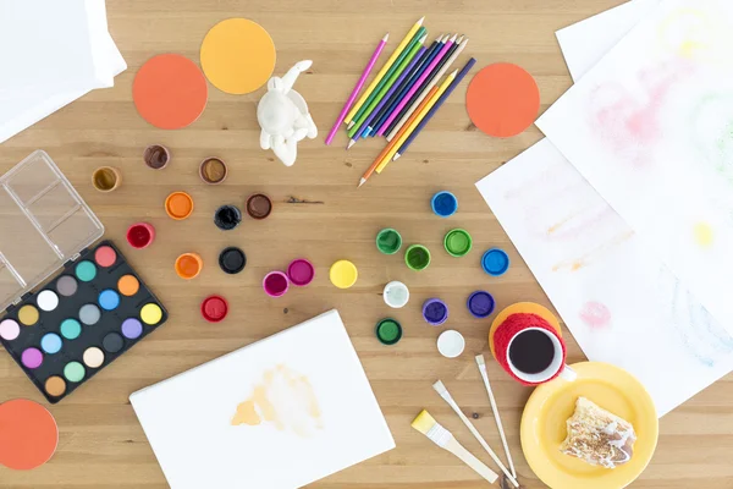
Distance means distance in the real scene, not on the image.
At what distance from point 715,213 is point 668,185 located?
0.09 meters

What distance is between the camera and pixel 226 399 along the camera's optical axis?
102 cm

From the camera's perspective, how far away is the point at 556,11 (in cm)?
99

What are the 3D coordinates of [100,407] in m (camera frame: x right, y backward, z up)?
(-0.45, -1.02, -0.28)

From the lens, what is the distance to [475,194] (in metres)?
1.01

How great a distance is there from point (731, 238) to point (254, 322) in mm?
800

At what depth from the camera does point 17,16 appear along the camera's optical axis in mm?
867

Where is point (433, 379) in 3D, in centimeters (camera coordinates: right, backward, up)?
(11, -103, -23)

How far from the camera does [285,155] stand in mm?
899

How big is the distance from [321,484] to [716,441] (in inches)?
26.9

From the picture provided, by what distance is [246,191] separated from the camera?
3.29 feet

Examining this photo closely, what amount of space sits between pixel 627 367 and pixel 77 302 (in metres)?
0.93

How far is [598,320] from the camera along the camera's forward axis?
3.34ft

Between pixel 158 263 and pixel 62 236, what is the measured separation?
0.53 ft

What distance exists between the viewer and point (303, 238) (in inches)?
39.8

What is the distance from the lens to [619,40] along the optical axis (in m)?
0.99

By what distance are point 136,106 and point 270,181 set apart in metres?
0.25

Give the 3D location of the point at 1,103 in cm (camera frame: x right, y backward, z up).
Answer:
(-55, -91, 21)
